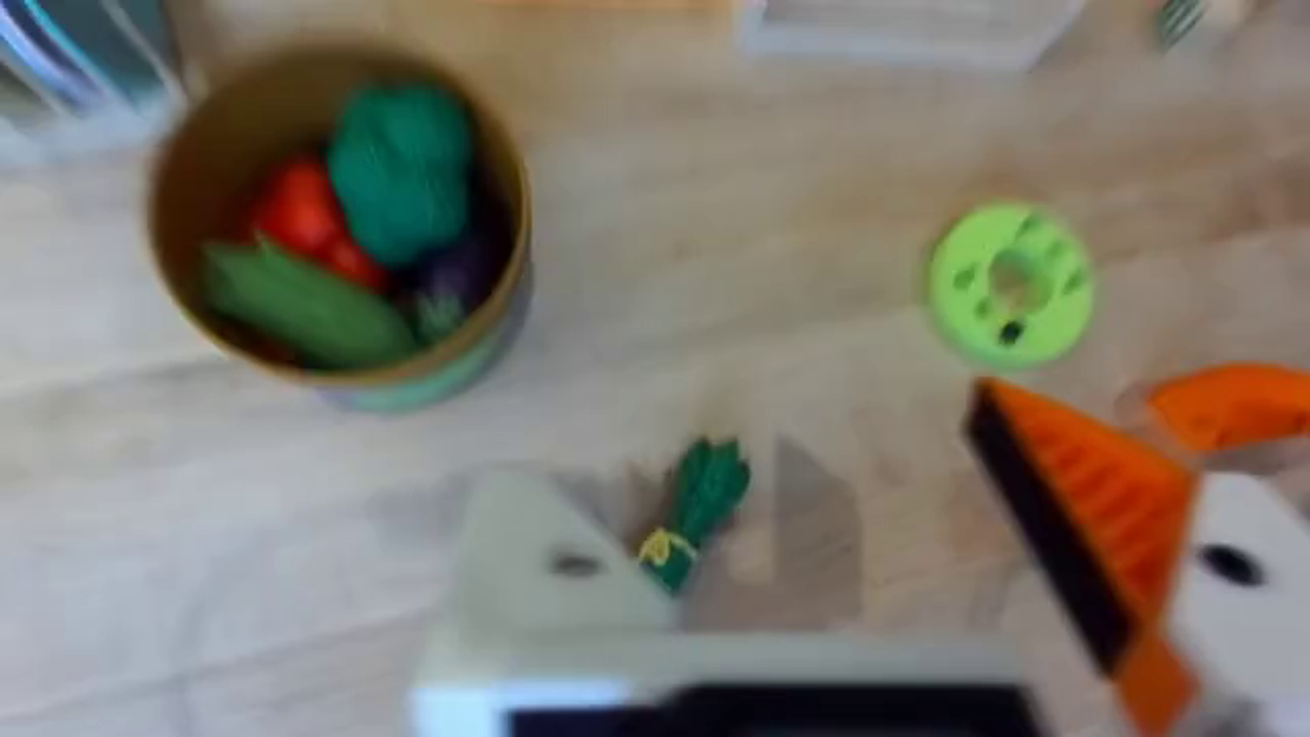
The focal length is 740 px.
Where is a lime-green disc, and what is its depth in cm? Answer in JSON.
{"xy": [1012, 289], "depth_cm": 42.0}
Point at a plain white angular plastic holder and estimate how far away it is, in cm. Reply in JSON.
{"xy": [971, 33], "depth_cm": 43.9}
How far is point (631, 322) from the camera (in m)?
0.392
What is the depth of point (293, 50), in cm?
29.0
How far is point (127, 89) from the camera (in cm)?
35.4
